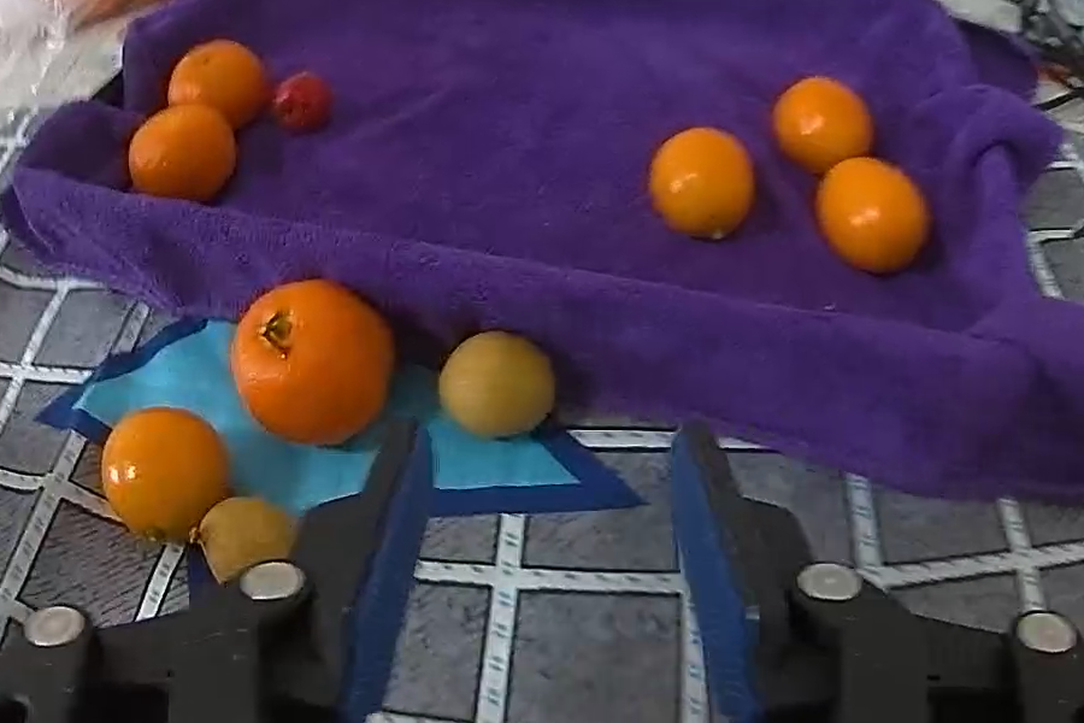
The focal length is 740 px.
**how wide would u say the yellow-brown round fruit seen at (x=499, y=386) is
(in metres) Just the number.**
0.027

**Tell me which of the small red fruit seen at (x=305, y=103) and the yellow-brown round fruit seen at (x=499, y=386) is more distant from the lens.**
small red fruit

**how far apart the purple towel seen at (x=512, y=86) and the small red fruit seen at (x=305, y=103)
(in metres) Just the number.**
0.080

